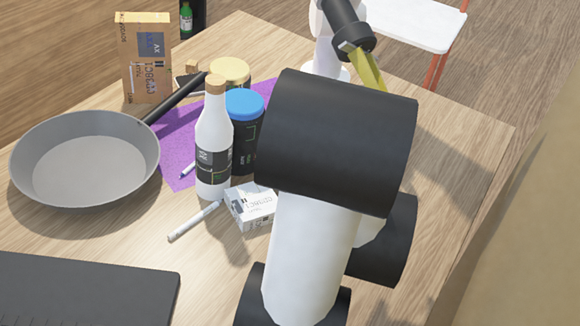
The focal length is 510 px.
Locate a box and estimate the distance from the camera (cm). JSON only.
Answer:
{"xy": [144, 56], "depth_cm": 96.9}

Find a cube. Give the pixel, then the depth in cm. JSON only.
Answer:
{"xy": [191, 66], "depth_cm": 112.6}

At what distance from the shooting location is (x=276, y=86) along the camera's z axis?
404 millimetres

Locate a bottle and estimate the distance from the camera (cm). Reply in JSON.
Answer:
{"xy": [213, 142], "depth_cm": 78.6}

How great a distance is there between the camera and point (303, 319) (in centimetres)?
52.2

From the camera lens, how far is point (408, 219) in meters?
0.521

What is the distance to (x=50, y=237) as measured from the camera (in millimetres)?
786

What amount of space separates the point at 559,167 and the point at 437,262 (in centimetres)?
32.4

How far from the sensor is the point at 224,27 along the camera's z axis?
130.1 centimetres

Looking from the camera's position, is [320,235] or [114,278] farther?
[114,278]

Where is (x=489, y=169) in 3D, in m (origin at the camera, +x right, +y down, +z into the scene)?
(0.401, 0.012, 1.028)

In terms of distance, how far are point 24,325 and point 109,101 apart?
0.498m

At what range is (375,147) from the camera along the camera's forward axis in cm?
38.8

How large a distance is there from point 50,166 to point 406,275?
2.061 ft

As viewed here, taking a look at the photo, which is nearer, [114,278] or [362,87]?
[362,87]

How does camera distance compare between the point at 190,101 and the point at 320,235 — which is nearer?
the point at 320,235

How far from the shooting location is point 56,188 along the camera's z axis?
0.852 metres

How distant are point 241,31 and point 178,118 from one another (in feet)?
1.244

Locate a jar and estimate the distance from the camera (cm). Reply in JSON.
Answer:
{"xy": [245, 127], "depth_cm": 84.3}

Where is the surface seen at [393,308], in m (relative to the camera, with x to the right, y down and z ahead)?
(0.155, 0.218, 0.770)

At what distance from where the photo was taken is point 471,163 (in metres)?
1.033
